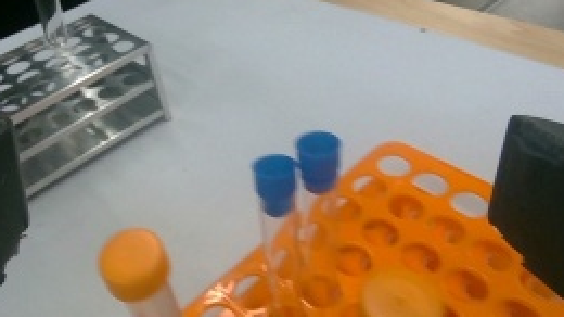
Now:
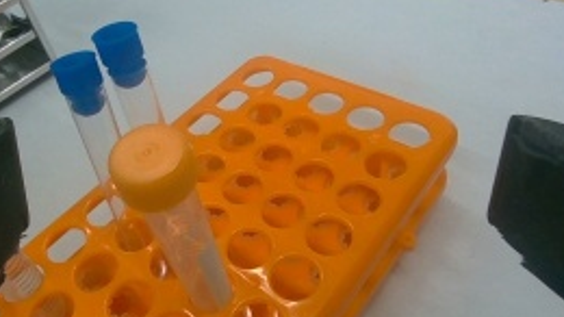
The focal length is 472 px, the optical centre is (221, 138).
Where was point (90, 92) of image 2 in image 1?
[284, 196]
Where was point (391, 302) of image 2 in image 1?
out of view
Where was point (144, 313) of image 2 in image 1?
out of view
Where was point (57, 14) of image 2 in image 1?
[160, 56]
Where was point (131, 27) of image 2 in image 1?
[333, 140]
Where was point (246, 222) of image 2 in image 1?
out of view
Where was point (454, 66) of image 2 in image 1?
out of view
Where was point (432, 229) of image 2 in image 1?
out of view
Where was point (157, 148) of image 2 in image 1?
[409, 298]
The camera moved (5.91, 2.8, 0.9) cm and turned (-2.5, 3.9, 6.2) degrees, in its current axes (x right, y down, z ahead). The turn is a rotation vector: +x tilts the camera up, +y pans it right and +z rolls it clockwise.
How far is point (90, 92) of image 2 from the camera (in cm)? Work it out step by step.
Match in image 1: (284, 196)
Lens distortion: small
With the camera's turn undone = (284, 196) rotated by (2.5, -3.9, -6.2) degrees = (256, 170)
Shift in x = 256 - 90 = 166 px
Pixels from centre = 256 - 221 = 35 px
Depth = (focal length * move right - pixels from centre * move ahead) / shift = (472 * 5.91 - 35 * 0.9) / 166 = (2789.52 - 31.5) / 166 = 2758.02 / 166 = 16.6 cm
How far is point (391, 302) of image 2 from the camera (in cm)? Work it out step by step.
Match in image 1: out of view, so can't triangulate
Depth ~ 20.9 cm
